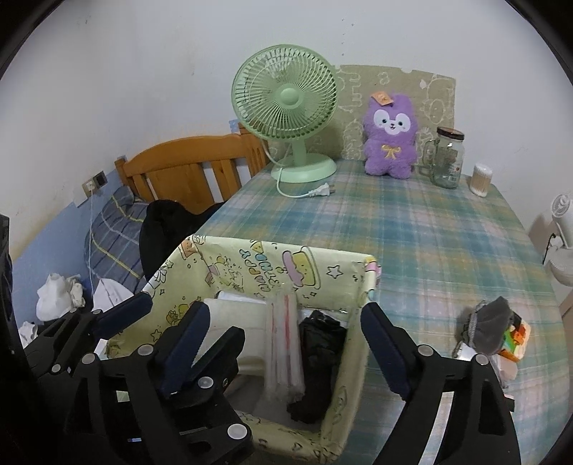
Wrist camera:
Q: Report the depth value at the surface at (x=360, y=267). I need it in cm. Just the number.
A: 17.4
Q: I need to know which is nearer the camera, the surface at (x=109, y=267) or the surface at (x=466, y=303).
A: surface at (x=466, y=303)
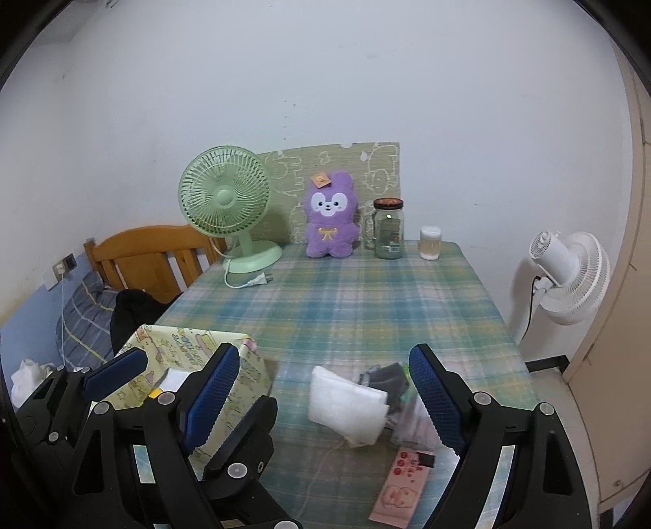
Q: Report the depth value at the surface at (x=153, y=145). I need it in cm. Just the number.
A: 62.7
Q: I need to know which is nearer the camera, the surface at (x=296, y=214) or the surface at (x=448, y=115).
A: surface at (x=448, y=115)
